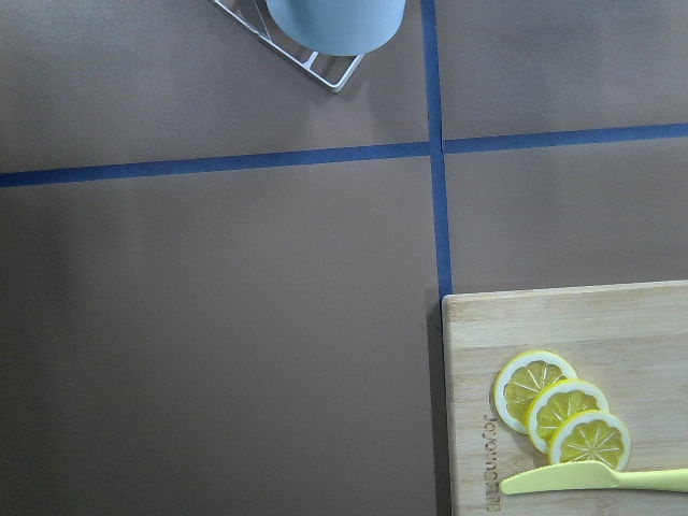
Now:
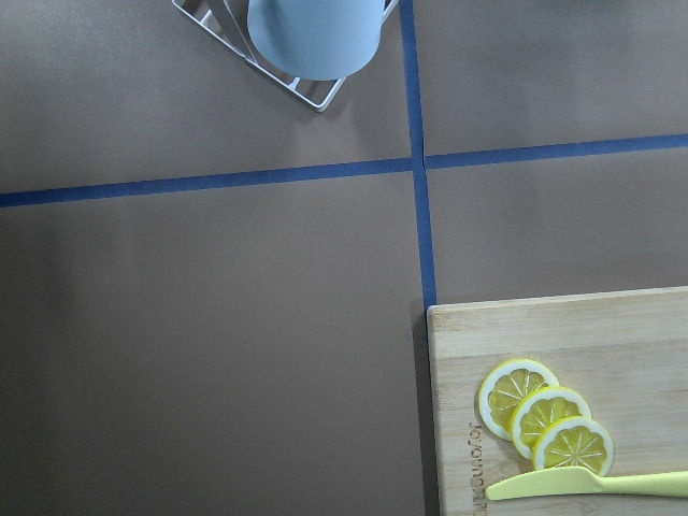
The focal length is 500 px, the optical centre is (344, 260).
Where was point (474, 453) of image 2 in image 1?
[488, 446]
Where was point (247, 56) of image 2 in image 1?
[261, 32]
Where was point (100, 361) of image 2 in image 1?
[105, 347]
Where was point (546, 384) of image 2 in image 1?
[564, 377]
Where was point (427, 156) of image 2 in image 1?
[445, 140]
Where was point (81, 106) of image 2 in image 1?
[86, 83]
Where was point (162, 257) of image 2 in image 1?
[170, 241]
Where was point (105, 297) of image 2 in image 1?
[111, 281]
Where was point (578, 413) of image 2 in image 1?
[596, 407]
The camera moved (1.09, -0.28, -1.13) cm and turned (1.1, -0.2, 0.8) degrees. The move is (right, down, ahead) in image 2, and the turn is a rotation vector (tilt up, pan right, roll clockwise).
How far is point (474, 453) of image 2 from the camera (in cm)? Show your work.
In image 1: (488, 446)
Lens distortion: small
Corrected for the turn = (488, 446) rotated by (-1.1, 0.2, -0.8) degrees = (494, 455)
Shift in x = 494 - 474 = 20 px
Pixels from centre = 494 - 344 = 150 px
Depth = (focal length * move right - pixels from centre * move ahead) / shift = (500 * 1.09 - 150 * (-1.13)) / 20 = (545 - (-169.5)) / 20 = 714.5 / 20 = 35.7 cm
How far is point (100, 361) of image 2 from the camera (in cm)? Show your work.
In image 1: (105, 347)
Lens distortion: small
Corrected for the turn = (105, 347) rotated by (-1.1, 0.2, -0.8) degrees = (108, 360)
Shift in x = 108 - 100 = 8 px, too small to triangulate
Depth: about 37.5 cm
